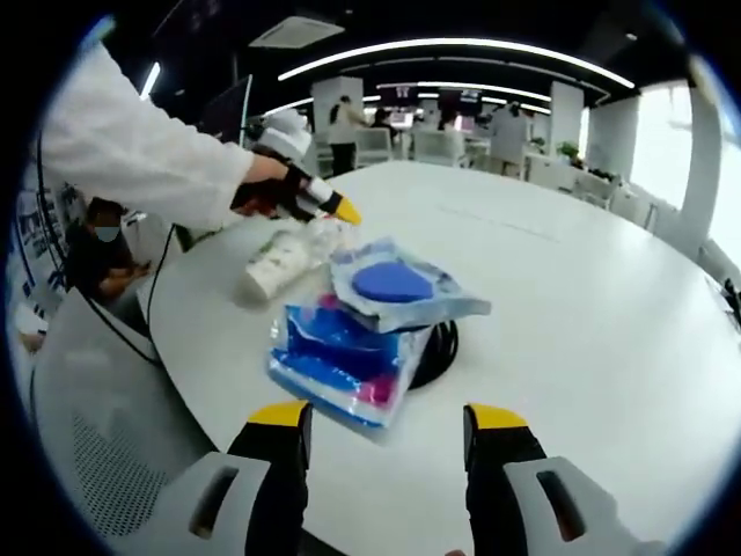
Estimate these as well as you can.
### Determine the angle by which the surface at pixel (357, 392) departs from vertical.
80 deg.

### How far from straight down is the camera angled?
54 deg.

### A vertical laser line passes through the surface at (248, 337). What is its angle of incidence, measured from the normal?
0 deg.

